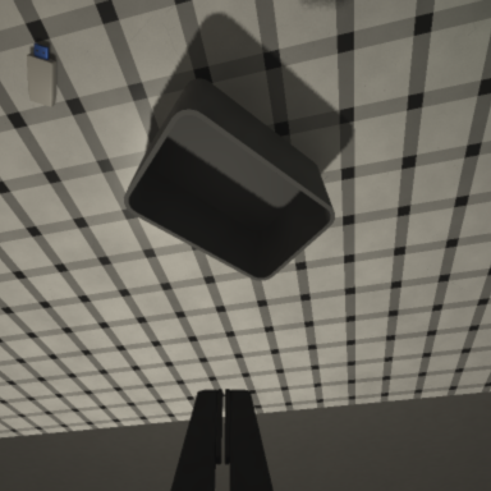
1. so is the plug left of the tool tip or what
Yes.
2. Determine whether the bin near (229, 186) or point (4, 228) is closer to the gripper's fingertip.
The bin.
3. How far in the gripper's pointing direction does the plug lie beyond the fingertips? Use meters.
Approx. 0.166 m.
